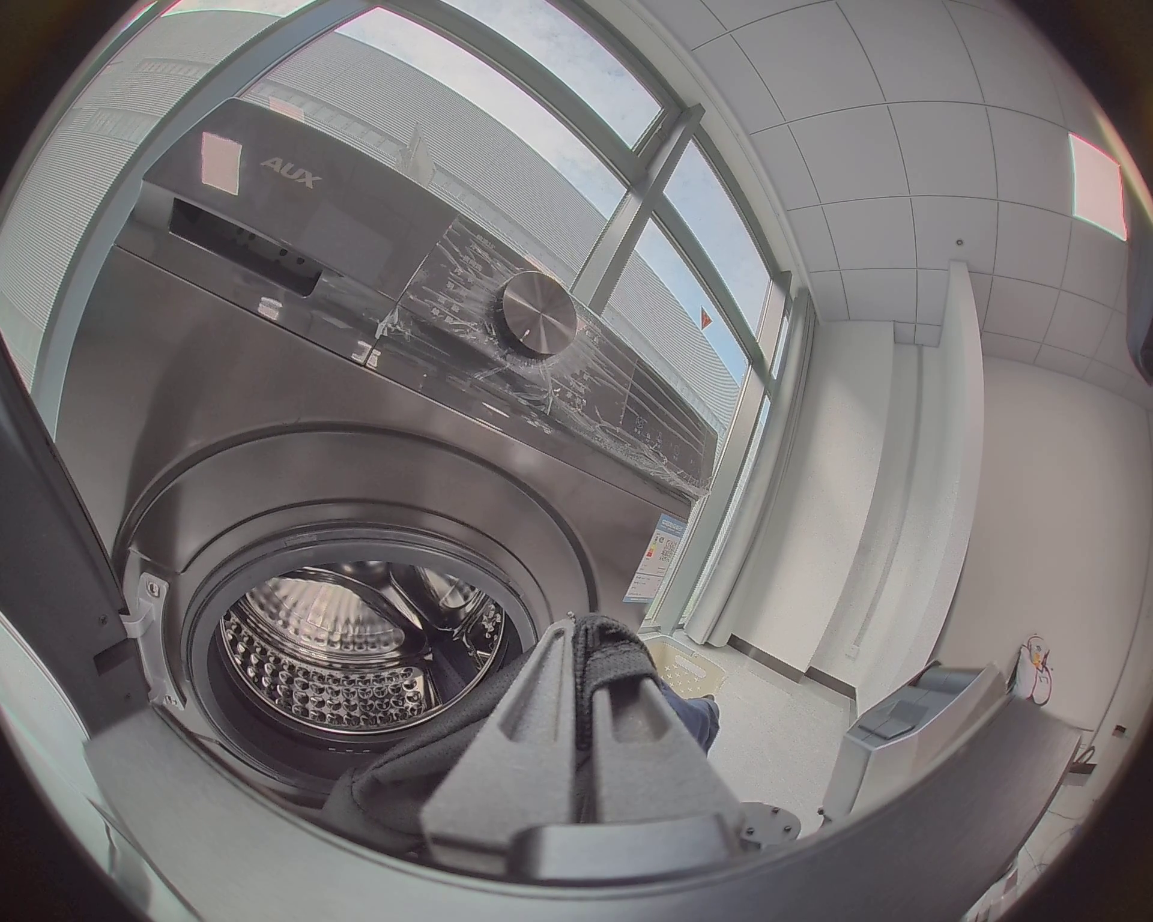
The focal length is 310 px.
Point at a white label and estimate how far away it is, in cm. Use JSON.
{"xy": [670, 529], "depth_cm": 35.4}
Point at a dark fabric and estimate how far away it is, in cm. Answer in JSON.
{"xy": [614, 654], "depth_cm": 7.3}
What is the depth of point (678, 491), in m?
0.336
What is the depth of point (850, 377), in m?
1.964
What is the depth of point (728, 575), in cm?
192.3
